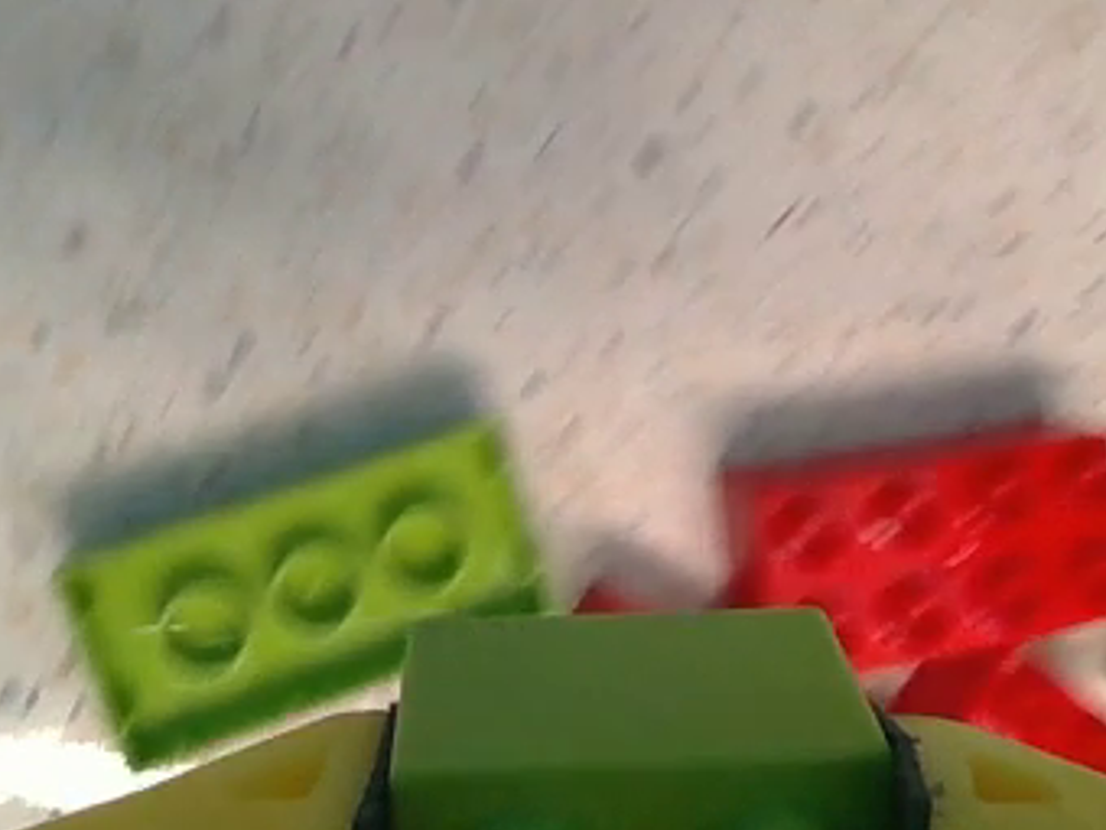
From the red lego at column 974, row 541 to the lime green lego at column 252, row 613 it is 0.109 meters.
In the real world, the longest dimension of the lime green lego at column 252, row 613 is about 0.062 meters.
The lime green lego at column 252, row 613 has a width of 0.030 meters.
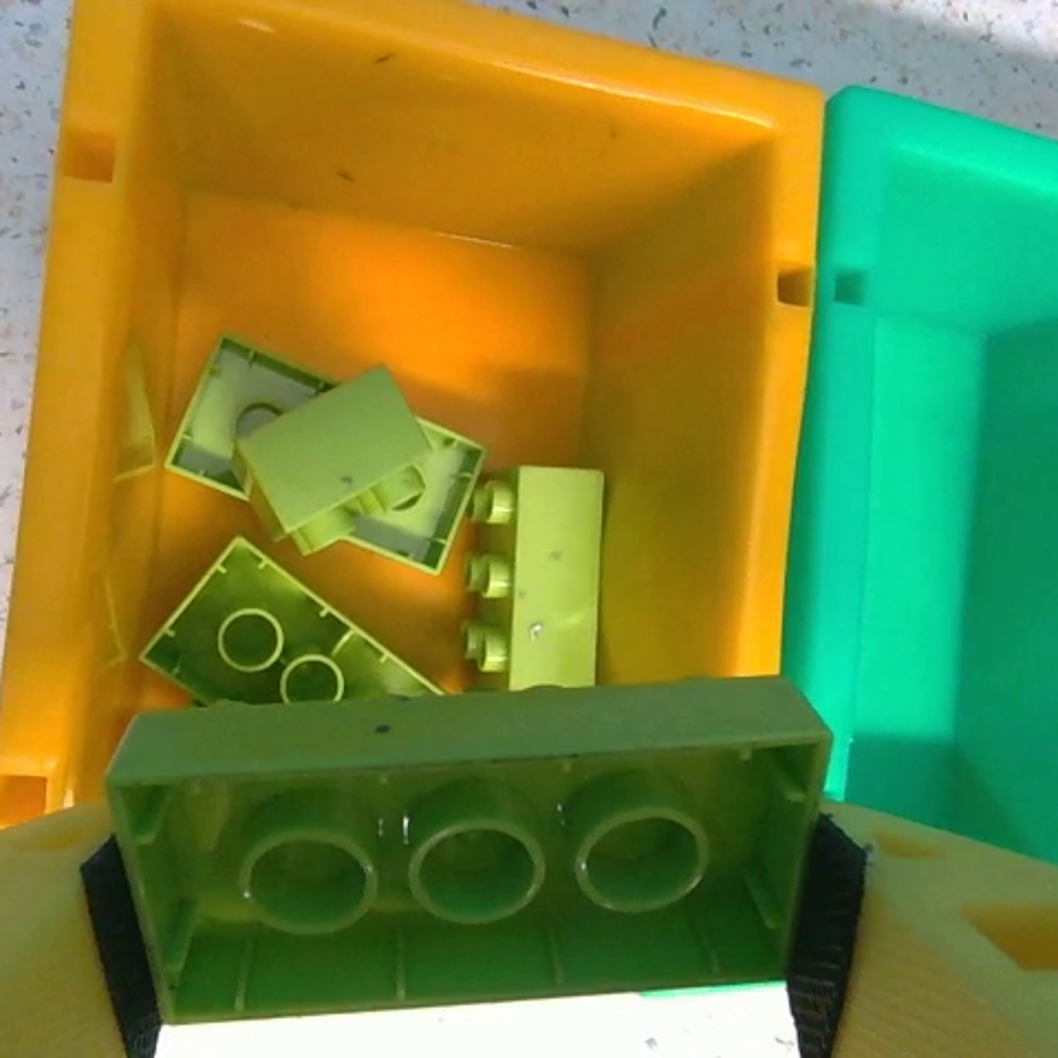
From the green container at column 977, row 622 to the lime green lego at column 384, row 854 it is 0.217 meters.
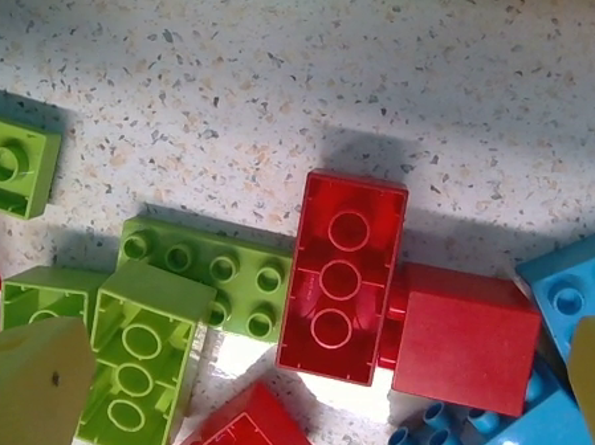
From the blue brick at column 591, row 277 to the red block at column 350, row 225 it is 0.075 meters.
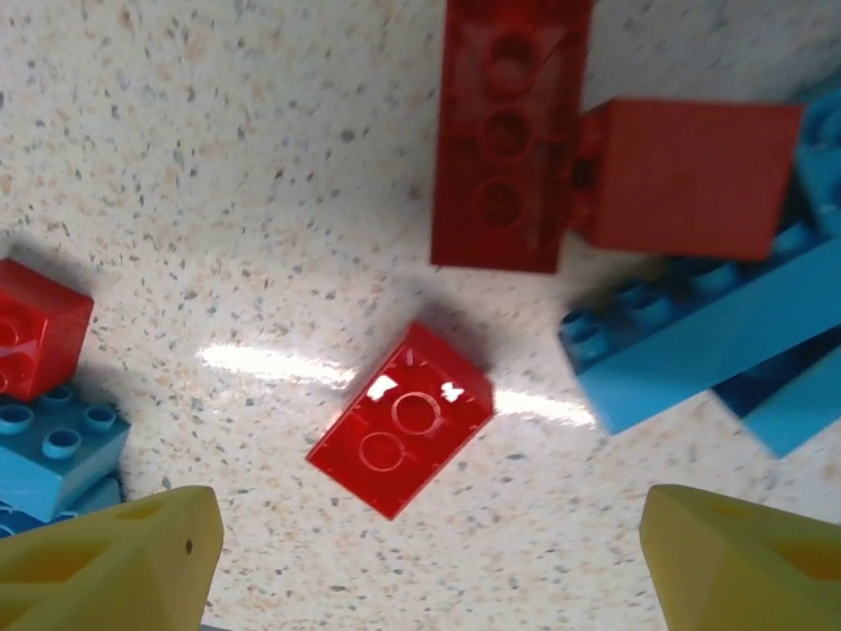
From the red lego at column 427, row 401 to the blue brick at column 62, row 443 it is 0.114 meters.
